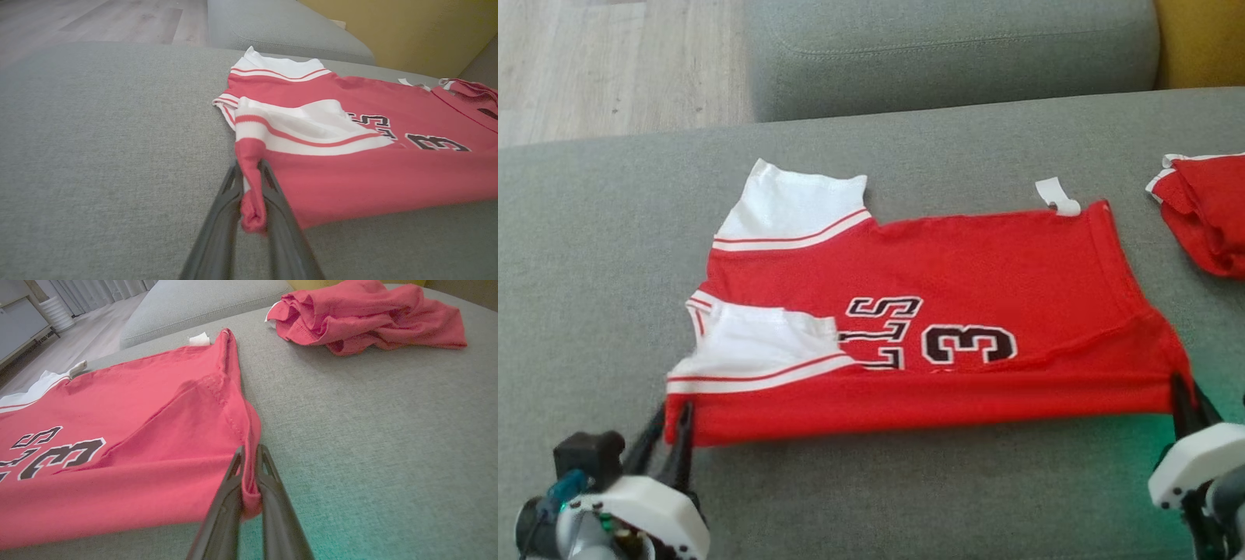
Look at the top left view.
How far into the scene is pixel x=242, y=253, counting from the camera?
The depth is 124 millimetres.

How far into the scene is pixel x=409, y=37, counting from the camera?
The depth is 615 millimetres.

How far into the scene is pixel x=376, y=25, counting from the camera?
The depth is 729 millimetres.

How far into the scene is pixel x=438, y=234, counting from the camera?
The depth is 157 millimetres.

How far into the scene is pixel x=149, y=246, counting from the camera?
The depth is 117 millimetres.

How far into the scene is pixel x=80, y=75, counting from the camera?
The depth is 227 millimetres.

